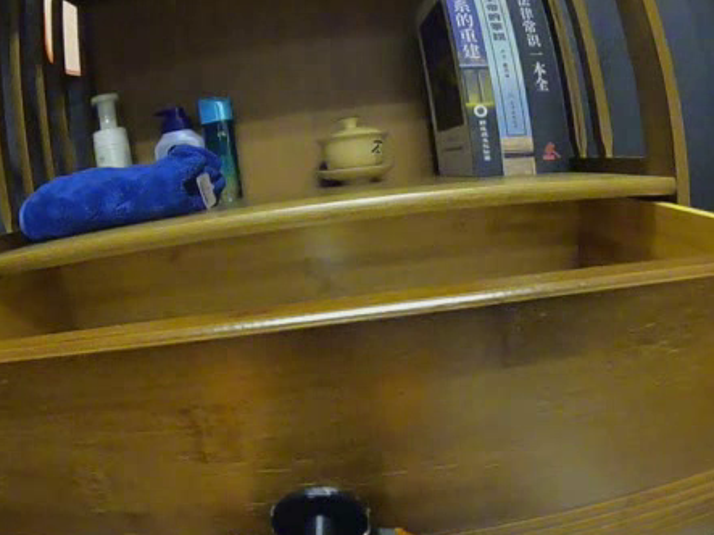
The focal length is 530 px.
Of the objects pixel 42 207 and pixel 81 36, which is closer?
pixel 42 207

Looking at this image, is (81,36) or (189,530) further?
(81,36)

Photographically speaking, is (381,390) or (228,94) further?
(228,94)

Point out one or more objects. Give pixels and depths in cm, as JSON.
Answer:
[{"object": "blue cloth", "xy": [115, 194], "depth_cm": 43.8}, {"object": "blue-capped bottle", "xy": [220, 142], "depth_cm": 63.4}, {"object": "white pump bottle", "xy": [110, 131], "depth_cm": 62.6}, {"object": "small lidded pot", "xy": [353, 152], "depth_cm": 60.9}, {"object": "wooden drawer", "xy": [337, 406], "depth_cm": 14.3}, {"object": "wooden countertop", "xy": [402, 200], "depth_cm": 34.3}]

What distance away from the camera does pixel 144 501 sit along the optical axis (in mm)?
145

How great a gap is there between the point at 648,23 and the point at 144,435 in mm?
446

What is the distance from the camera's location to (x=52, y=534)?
0.145 metres

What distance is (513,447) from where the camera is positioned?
0.150 meters

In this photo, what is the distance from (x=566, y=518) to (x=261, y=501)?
10.8cm

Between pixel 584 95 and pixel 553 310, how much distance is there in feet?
1.436

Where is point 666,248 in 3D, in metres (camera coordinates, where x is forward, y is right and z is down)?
(0.345, 0.230, -0.023)

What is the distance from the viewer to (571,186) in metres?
0.352

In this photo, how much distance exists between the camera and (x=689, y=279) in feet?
0.471

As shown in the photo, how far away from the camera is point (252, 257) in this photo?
477mm

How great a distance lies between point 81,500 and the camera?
14.3 cm

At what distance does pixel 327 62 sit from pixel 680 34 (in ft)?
3.190

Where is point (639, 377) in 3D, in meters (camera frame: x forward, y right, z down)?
(0.149, 0.091, 0.037)

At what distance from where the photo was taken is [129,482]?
0.469 ft
